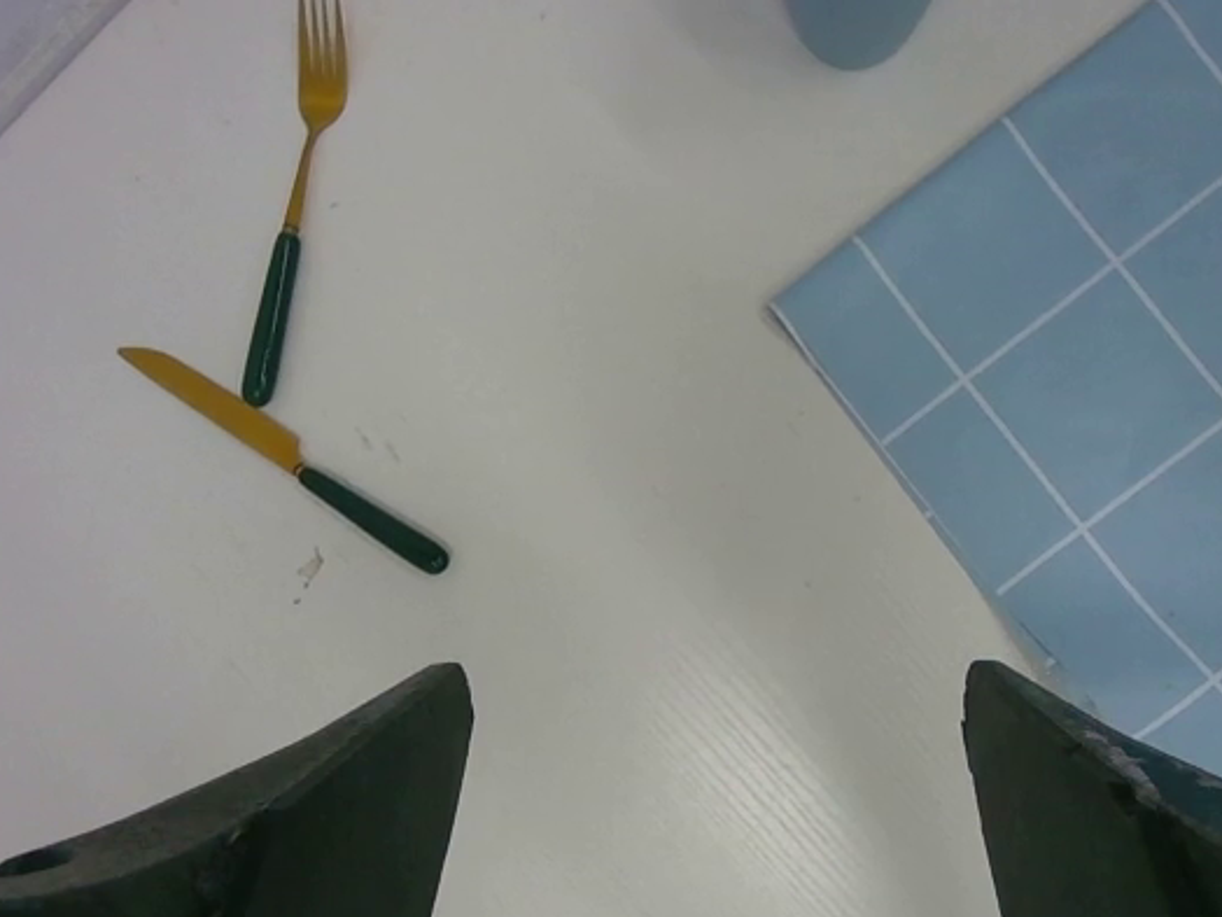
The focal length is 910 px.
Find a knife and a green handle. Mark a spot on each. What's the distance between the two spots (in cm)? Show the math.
Knife: pixel (180, 379), depth ≈ 43.5 cm
Green handle: pixel (409, 542), depth ≈ 41.9 cm
Offset across the image ≈ 14.2 cm
Depth offset = 43.5 − 41.9 = 1.6 cm
Straight-line distance = √(offset across the image² + depth offset²) = √(14.2² + 1.6²) = 14.3 cm
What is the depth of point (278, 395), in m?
0.431
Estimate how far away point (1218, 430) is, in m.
0.389
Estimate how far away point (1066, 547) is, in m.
0.395
